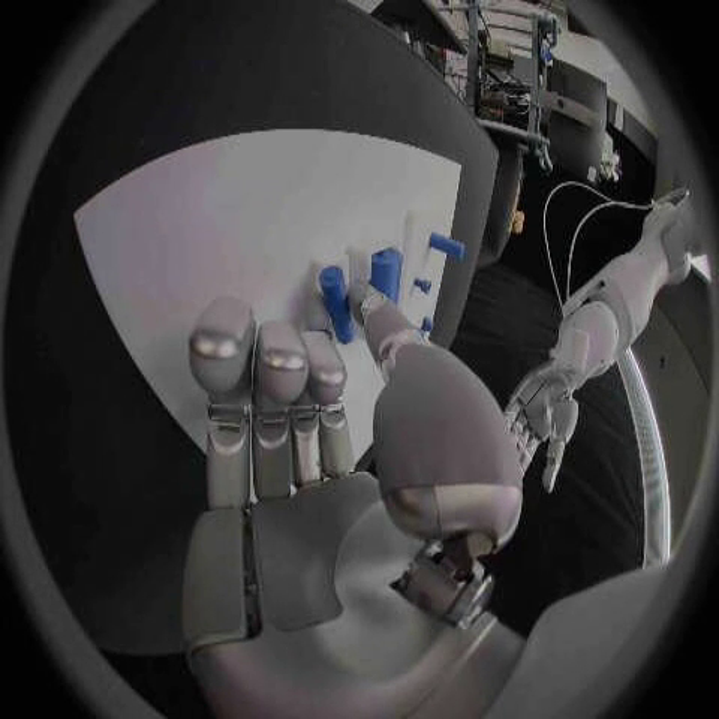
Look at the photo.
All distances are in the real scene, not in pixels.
Prompt: So how far is the point at (333, 321) from the point at (505, 274)? Tell me briefly.
Response: My estimate is 2.975 metres.

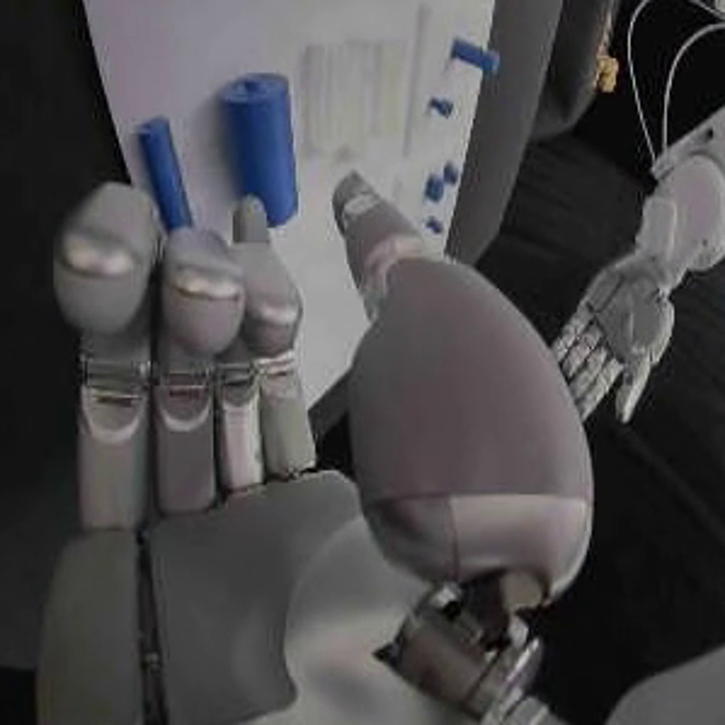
Prompt: So how far is the thick cylinder near (255, 144) from the thin cylinder near (163, 170)? Tell me briefly.
Response: My estimate is 0.042 metres.

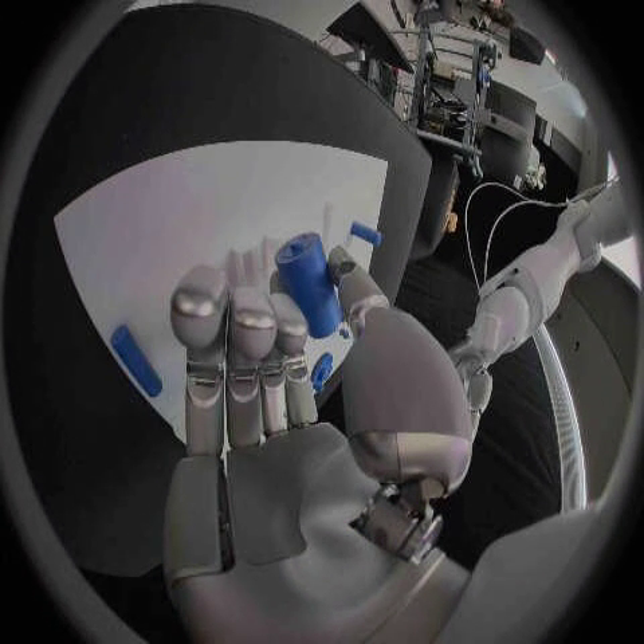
Prompt: So how far is the point at (243, 236) from the point at (435, 184)? Tell me briefly.
Response: My estimate is 1.495 metres.

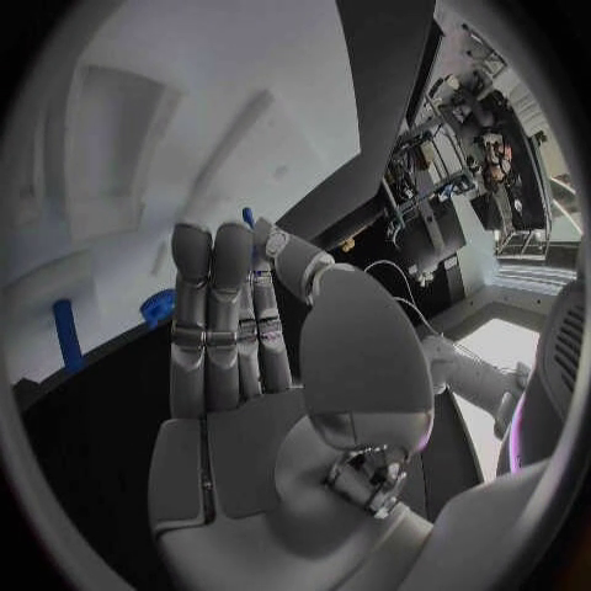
Prompt: So how far is the point at (393, 206) from the point at (161, 250)? Tell me briefly.
Response: My estimate is 1.164 metres.

